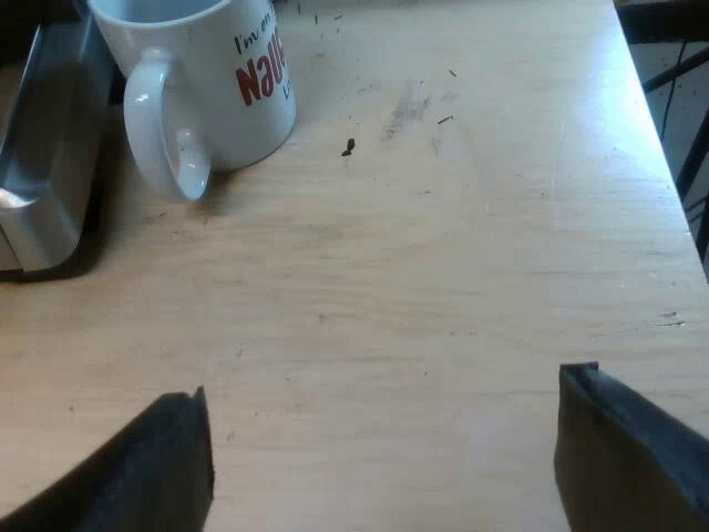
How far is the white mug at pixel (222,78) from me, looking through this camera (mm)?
314mm.

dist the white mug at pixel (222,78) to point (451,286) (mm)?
144mm.

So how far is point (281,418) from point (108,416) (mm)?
78mm.

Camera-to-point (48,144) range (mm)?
318mm.

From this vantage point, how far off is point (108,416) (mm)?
299mm.

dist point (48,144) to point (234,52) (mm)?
97mm.

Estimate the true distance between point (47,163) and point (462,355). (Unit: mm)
207mm.

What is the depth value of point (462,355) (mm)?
297mm.

